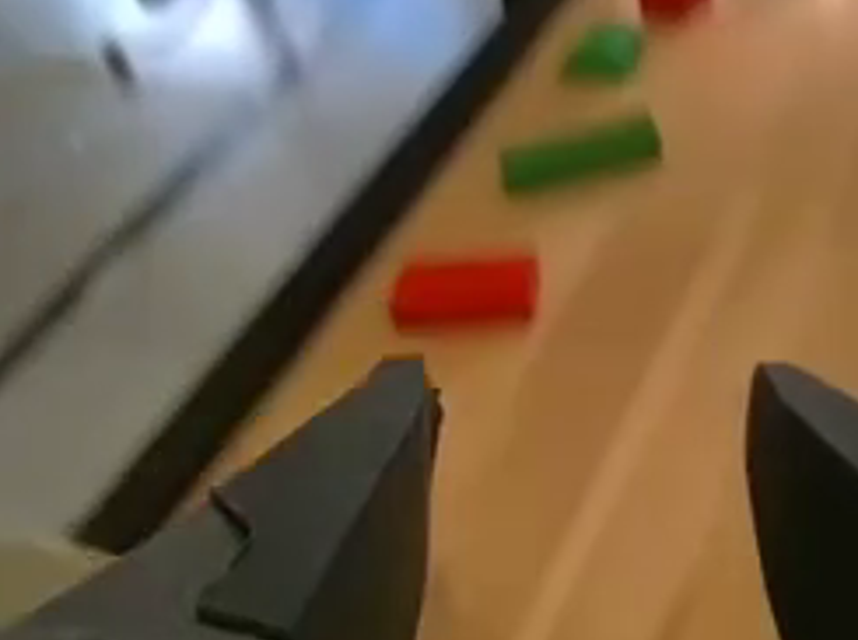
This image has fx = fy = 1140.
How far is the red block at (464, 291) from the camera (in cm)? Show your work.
Real size ≈ 6.1 cm
Edges: (393, 295), (536, 288)
Size in the image = sqrt((536 - 393)^2 + (295 - 288)^2) = 143 px
Distance = focal length * real size / size in the image = 1140 * 6.1 / 143 = 48.6 cm
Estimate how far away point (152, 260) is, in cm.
203.9
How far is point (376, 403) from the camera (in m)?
0.093
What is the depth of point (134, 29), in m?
2.868
